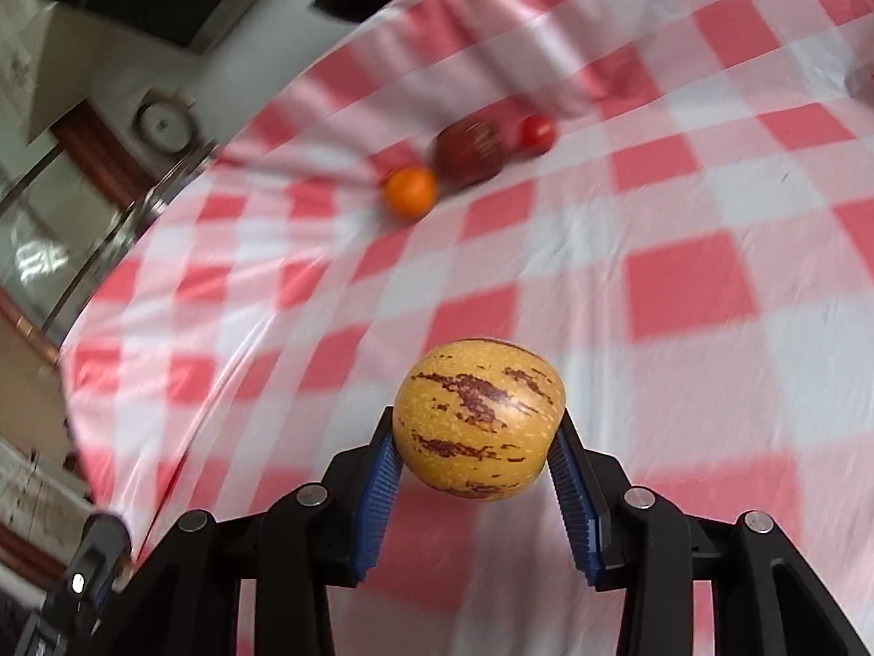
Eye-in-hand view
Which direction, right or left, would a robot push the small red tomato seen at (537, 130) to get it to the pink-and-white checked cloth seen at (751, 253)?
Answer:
right
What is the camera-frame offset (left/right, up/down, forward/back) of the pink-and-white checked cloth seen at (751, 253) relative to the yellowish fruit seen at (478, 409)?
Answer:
right: 12.1 cm, then up: 4.9 cm, then forward: 5.8 cm
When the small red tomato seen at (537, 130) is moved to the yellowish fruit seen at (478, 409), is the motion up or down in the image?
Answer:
down
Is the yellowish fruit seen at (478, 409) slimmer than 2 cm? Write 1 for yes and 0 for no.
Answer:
0
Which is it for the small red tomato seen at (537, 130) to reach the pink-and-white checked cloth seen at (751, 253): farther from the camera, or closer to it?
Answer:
closer
